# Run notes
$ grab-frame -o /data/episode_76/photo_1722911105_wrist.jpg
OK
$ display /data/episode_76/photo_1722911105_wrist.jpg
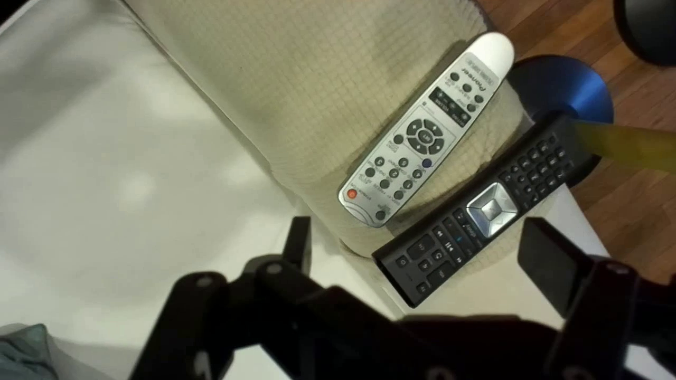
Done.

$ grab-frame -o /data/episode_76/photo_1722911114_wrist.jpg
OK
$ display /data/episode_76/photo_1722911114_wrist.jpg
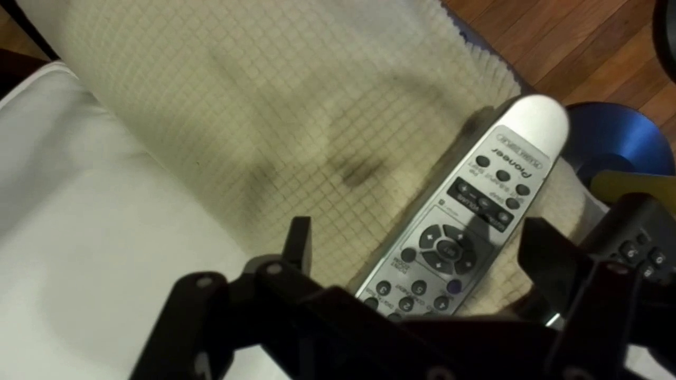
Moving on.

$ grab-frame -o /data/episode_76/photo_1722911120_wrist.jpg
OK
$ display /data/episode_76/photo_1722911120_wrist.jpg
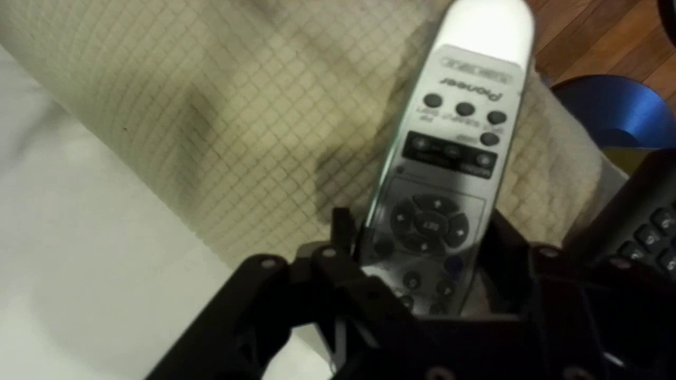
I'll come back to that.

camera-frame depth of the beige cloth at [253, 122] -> 16 cm.
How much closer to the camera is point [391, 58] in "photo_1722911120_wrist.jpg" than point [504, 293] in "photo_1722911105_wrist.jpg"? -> 18 cm.
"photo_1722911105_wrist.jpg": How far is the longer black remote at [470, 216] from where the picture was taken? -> 29 cm.
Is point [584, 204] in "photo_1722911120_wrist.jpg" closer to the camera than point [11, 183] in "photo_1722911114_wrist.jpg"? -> Yes.
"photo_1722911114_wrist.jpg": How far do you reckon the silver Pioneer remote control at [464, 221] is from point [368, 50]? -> 10 cm.
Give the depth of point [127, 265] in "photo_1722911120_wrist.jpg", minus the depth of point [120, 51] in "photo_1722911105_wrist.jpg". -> -7 cm.
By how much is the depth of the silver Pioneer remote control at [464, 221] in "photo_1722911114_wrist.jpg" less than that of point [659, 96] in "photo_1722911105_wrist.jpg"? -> 79 cm.
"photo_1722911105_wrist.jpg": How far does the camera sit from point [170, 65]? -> 46 cm.
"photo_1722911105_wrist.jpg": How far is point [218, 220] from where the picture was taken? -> 51 cm.
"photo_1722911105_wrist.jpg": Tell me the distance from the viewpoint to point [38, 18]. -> 43 cm.
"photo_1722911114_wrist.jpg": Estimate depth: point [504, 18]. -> 82 cm.
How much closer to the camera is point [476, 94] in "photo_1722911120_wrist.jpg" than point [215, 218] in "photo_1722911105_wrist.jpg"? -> 37 cm.
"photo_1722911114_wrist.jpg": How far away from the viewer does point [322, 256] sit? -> 22 cm.
